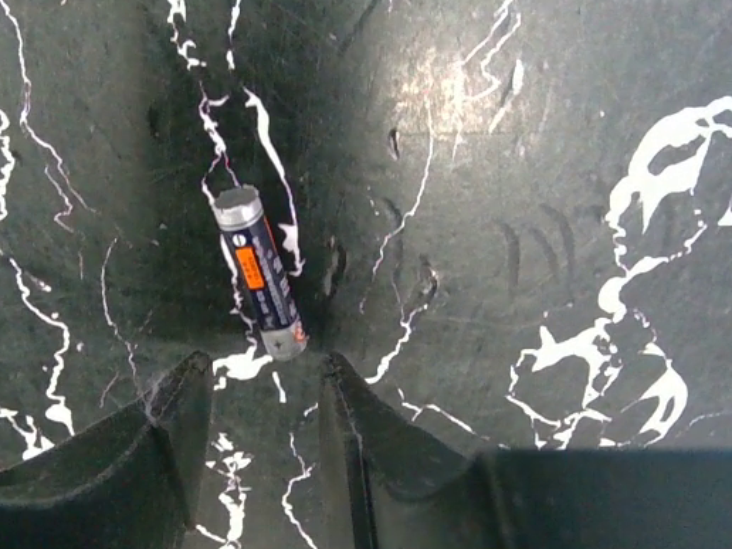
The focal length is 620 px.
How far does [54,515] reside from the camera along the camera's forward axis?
0.050 metres

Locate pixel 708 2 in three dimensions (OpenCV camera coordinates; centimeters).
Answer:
(6.0, -4.8, 11.8)

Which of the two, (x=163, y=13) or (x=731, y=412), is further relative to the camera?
(x=731, y=412)

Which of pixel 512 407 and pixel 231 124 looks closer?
pixel 231 124

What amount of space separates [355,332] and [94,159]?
7.4 cm

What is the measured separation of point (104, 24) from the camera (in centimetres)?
10.8

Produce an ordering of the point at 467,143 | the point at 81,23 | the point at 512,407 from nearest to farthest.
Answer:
the point at 81,23
the point at 467,143
the point at 512,407

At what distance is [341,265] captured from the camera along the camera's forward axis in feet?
0.470

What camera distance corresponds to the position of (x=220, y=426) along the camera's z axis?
0.172 m

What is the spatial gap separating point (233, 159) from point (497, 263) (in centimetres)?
6.5

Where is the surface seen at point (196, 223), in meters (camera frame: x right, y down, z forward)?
(-0.038, -0.011, 0.133)

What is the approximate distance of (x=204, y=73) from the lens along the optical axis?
0.377ft

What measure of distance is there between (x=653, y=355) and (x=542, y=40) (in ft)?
0.299

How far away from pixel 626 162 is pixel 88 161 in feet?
0.366

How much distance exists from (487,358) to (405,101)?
7.4 centimetres

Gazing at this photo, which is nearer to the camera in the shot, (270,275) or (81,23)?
(81,23)

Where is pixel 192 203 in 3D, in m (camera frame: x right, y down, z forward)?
(-0.038, -0.015, 0.130)

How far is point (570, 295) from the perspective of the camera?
0.154 metres

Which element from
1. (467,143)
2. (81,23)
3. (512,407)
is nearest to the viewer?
(81,23)

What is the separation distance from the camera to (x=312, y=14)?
0.111 meters

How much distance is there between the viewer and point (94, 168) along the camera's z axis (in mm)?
123

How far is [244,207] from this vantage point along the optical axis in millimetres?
124

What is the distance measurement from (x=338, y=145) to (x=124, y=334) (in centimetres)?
7.3
